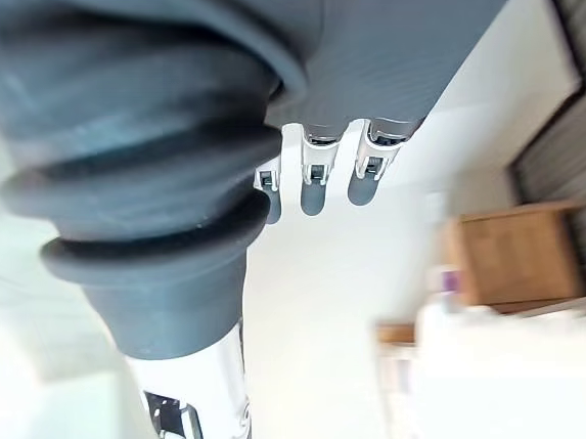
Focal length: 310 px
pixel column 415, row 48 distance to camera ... 6.5 centimetres
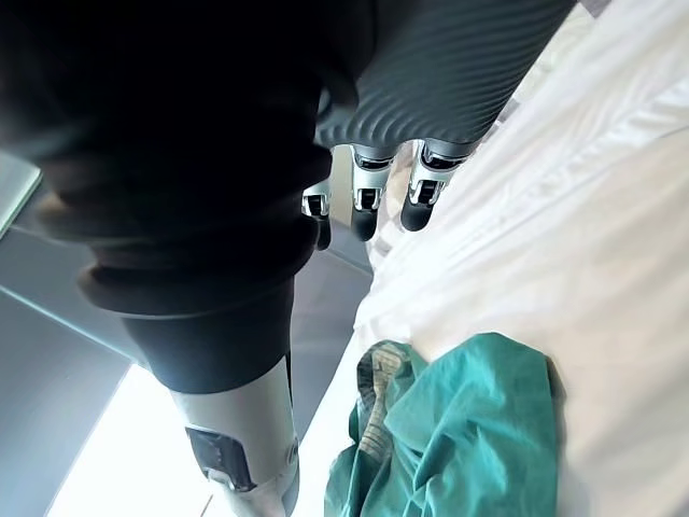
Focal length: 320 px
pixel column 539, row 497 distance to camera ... 21.2 centimetres
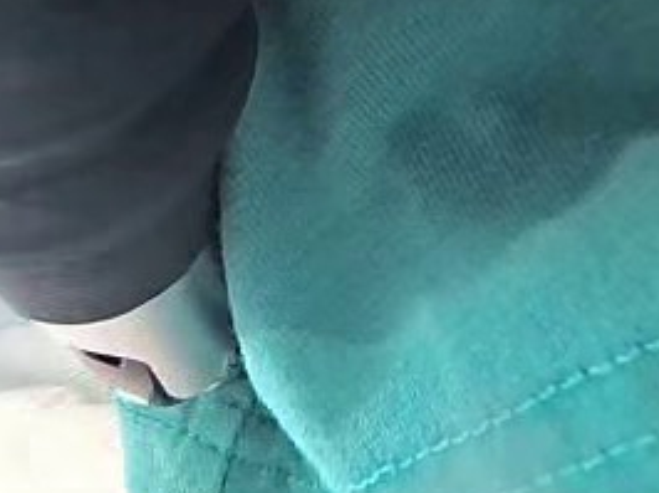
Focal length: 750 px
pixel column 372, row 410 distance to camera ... 8.6 centimetres
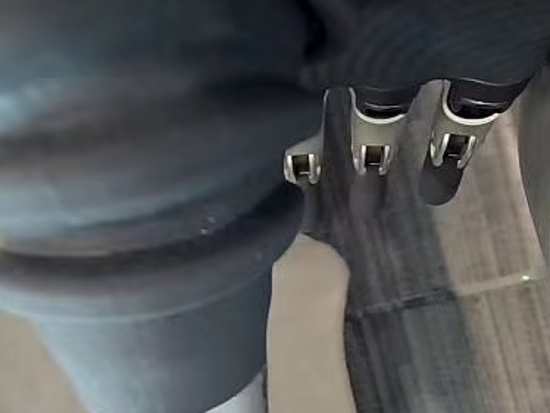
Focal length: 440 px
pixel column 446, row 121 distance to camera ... 14.8 centimetres
